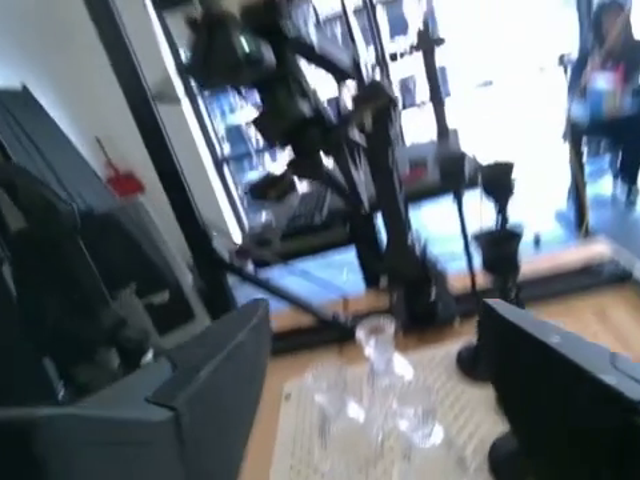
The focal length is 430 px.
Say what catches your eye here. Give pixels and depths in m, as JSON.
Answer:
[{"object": "person", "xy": [612, 32], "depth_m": 2.260}]

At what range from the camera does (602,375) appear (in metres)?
0.064

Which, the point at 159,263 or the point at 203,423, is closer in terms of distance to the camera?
the point at 203,423

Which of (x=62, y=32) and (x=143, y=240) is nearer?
(x=143, y=240)

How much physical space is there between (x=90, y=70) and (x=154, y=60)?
0.480 metres

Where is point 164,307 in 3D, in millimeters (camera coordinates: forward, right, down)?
(1832, -645, 281)

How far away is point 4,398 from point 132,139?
6.796ft

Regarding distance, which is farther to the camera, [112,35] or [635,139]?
[635,139]

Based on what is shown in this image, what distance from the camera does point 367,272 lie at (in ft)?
4.227

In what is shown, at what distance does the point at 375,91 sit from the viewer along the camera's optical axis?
1.370 ft

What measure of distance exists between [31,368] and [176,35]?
268.4 cm

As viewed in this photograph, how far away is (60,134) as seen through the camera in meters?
3.274

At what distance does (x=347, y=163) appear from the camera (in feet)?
1.428

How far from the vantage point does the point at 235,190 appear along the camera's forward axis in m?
3.925

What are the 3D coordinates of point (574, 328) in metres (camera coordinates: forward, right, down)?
(0.679, 0.413, 0.144)

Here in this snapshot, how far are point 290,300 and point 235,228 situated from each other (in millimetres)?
3289

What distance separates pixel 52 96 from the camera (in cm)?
336.4

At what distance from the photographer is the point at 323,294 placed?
105.5cm
